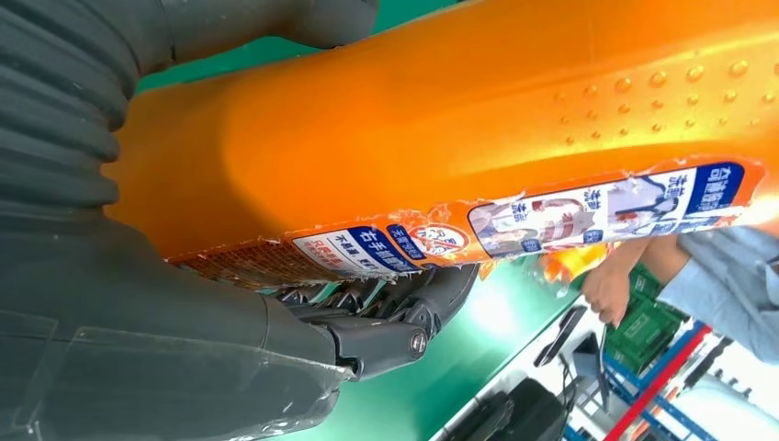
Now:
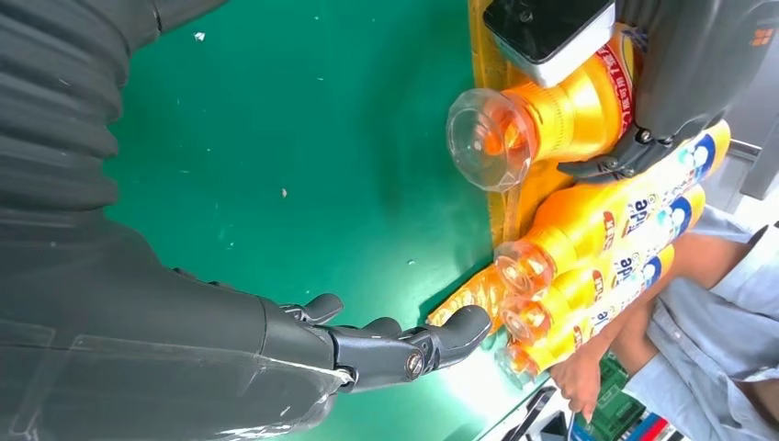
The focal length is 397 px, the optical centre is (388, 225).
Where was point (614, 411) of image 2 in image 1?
[643, 339]
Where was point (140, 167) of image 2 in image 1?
[193, 66]
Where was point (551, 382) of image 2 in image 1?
[582, 300]
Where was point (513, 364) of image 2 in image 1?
[545, 273]
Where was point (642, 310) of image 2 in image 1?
hidden
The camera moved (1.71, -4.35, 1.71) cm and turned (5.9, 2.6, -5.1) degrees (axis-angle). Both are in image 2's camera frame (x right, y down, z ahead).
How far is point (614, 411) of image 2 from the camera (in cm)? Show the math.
Same point in image 1: (643, 339)
Lens distortion: small
Without the rotation = (643, 339) rotated by (-5.9, -2.6, 5.1) degrees = (614, 403)
Parallax in y = 403 - 411 = -8 px, too small to triangulate
Depth by eye ≈ 234.1 cm
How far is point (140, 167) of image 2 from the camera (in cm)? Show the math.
Same point in image 1: (193, 66)
Lens distortion: small
Without the rotation = (193, 66) rotated by (-5.9, -2.6, 5.1) degrees = (191, 92)
Parallax in y = 92 - 167 = -75 px
Pixels from centre = 92 - 225 = -133 px
Depth = (focal length * move down - pixels from centre * move ahead) / parallax = (397 * (-4.35) - (-133) * 1.71) / (-75) = (-1726.95 - (-227.43)) / (-75) = -1499.52 / (-75) = 20.0 cm
